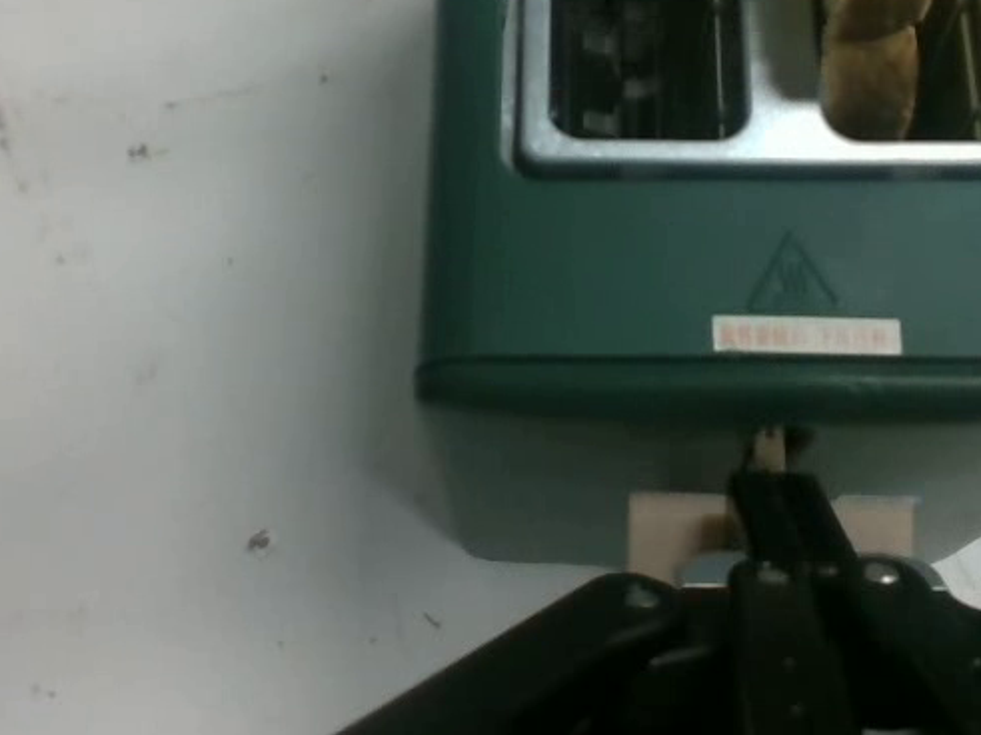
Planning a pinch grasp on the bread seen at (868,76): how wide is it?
16 millimetres or so.
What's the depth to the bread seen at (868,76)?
Its depth is about 206 millimetres.
